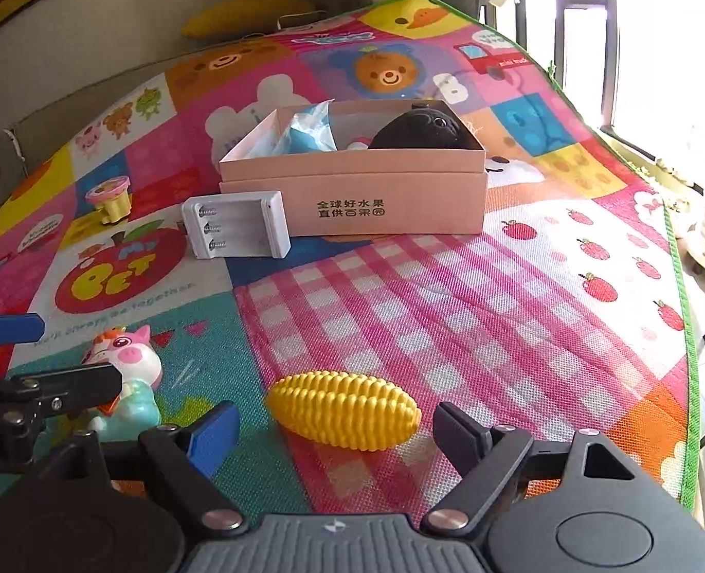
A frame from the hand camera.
Operator: Now find how far the patchwork play mat at [484, 304] is from pixel [190, 421]. I need it in centimetres. Number only.
Robot: 17.5
Operator: Could you figure out which of pixel [365, 425] and pixel [660, 354] is farther away?
Robot: pixel [660, 354]
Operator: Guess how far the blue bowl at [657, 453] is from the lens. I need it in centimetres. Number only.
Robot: not in frame
Operator: Give me the range from the camera to pixel [340, 112]. I need it in centimetres. Number only.
Robot: 41.4
